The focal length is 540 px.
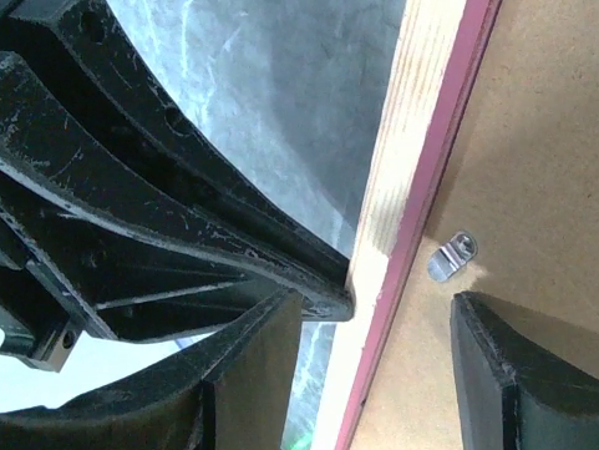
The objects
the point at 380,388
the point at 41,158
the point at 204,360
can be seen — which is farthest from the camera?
the point at 380,388

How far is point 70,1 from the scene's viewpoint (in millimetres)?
143

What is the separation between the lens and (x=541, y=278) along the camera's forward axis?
120mm

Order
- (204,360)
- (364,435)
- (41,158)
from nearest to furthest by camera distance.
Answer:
(204,360)
(41,158)
(364,435)

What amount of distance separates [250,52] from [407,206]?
0.11m

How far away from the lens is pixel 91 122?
0.515ft

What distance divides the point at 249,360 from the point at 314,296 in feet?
0.26

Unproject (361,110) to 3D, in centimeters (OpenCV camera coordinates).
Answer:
(2.0, -3.6, 17.2)

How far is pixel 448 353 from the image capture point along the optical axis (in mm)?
163

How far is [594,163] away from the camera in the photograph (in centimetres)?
9.6

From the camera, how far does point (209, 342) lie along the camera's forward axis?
0.347ft

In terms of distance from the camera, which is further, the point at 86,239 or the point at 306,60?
the point at 306,60

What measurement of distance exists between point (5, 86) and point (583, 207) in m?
0.12

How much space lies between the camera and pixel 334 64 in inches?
6.89

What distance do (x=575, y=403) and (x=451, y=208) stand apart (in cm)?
7.8

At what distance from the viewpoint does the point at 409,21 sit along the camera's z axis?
0.369 feet

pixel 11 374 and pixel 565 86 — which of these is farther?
pixel 11 374

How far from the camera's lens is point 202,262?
0.17 m

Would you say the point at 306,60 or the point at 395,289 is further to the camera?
the point at 306,60

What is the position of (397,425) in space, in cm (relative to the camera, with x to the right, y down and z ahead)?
(4.0, 8.1, 21.2)

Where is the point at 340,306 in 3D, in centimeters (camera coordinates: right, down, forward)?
(1.4, 2.7, 18.2)

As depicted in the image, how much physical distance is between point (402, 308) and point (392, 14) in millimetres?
88

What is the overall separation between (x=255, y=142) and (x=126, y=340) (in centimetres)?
10.3
